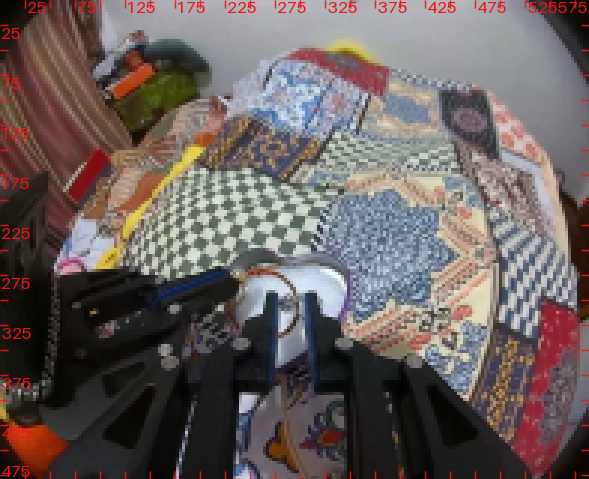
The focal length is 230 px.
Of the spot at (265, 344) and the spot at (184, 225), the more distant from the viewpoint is the spot at (184, 225).
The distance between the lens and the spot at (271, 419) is 12.3cm.
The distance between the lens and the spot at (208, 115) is 73.8cm.
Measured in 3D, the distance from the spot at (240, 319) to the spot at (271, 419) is 8.2cm.
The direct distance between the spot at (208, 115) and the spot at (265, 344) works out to 89.1cm.
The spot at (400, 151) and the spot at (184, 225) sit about 30.5cm from each other.
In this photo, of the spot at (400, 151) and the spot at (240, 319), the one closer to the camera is the spot at (240, 319).
